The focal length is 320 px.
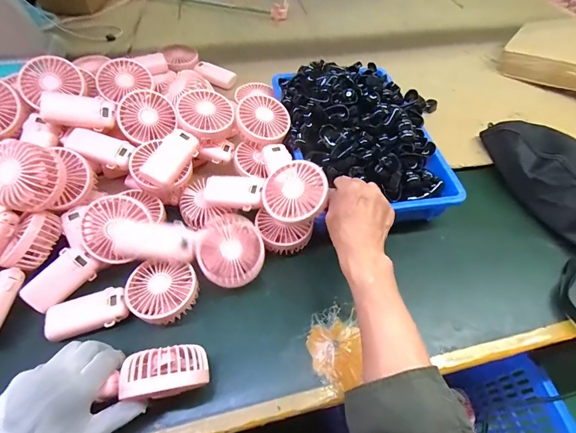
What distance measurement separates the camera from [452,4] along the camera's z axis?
45.38 inches

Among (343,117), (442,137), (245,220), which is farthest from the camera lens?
(442,137)

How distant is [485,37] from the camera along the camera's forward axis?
95.9 cm

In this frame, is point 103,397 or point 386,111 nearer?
point 103,397

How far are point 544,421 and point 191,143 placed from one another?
3.079 feet

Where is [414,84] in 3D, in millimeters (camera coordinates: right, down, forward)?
(316, -327, 795)

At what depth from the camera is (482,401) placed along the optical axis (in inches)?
34.66

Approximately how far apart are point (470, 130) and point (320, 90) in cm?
33.5

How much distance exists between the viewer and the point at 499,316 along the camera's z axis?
18.57 inches

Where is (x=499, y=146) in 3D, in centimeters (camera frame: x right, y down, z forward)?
(40.5, -13.4, 60.9)

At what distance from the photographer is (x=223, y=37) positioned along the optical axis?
1119 millimetres

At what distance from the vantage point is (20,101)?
0.486 metres

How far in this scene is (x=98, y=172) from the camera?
1.783 feet

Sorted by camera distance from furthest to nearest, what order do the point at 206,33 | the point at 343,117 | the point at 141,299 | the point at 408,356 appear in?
the point at 206,33
the point at 343,117
the point at 141,299
the point at 408,356

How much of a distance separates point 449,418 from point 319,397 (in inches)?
6.56

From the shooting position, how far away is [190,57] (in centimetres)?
72.4

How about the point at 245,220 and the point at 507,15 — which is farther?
the point at 507,15

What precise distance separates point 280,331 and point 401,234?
250 mm

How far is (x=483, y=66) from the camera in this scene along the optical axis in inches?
32.65

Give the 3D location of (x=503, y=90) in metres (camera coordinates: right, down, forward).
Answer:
(0.504, -0.294, 0.745)

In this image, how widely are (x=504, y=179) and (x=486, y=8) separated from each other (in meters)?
0.875

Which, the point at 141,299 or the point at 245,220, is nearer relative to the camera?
the point at 141,299
